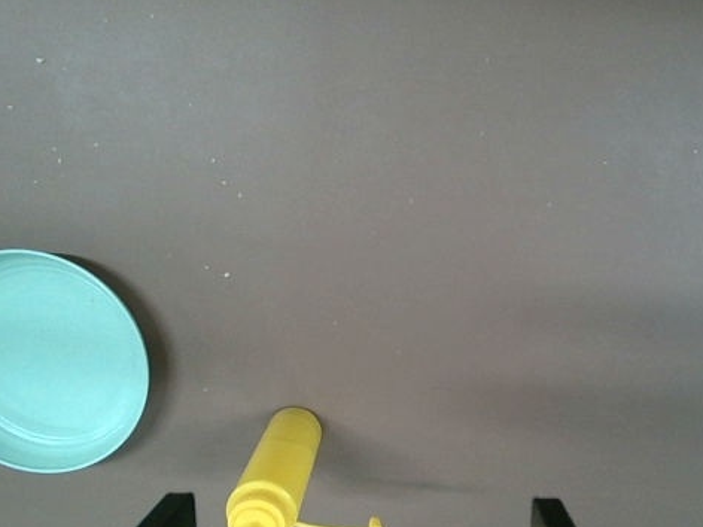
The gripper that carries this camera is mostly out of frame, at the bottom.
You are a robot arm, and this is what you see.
Q: In the end effector's frame, what displacement reaches the yellow squeeze bottle in centimeters? Roughly is fine. Write numbers in words.
A: Eight centimetres to the left, ten centimetres down and twenty-one centimetres forward
